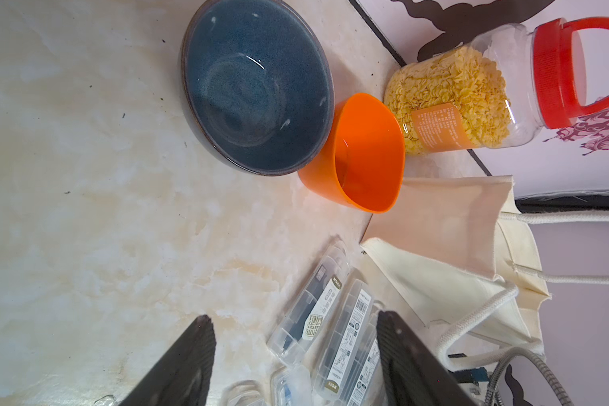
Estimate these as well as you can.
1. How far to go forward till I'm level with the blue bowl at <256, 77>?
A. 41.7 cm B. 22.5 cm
B. 22.5 cm
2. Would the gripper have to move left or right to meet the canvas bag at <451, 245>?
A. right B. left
A. right
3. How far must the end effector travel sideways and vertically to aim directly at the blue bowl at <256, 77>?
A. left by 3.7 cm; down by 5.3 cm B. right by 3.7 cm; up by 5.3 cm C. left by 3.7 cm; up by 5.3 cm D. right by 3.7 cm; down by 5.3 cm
C. left by 3.7 cm; up by 5.3 cm
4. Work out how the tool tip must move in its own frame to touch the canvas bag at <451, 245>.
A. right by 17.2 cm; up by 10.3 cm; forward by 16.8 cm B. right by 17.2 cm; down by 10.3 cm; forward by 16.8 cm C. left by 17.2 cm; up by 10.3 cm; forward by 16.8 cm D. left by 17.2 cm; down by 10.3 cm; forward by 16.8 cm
B. right by 17.2 cm; down by 10.3 cm; forward by 16.8 cm
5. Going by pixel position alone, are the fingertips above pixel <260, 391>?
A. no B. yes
B. yes
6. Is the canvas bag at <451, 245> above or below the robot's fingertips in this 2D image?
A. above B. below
A. above
